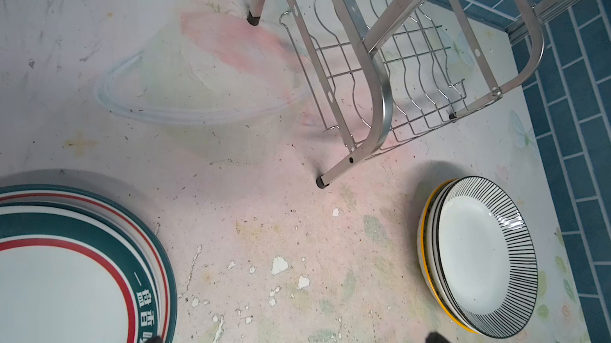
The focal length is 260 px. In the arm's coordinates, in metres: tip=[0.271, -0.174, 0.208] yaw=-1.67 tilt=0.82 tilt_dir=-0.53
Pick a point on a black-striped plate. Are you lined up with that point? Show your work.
Black-striped plate: at (483, 259)
Where the gripper would land, going straight down: (217, 290)
Error right in the image ≈ 0.384 m
Error up in the image ≈ 0.027 m
Image right, in the arm's axes = (cos(yaw), sin(yaw)) = (cos(-1.67), sin(-1.67)) = (-0.099, -0.995)
Image up, in the arm's axes = (-sin(yaw), cos(yaw)) = (0.995, -0.099)
Move = error right × image right + error up × image up = 0.384 × (-0.099, -0.995) + 0.027 × (0.995, -0.099) = (-0.011, -0.385) m
Target = tip + move = (0.271, -0.174) + (-0.011, -0.385) = (0.260, -0.559) m
Distance to move = √((-0.011)² + (-0.385)²) = 0.385 m
Lined up (within 0.02 m)? 0.385 ≥ 0.02, so no
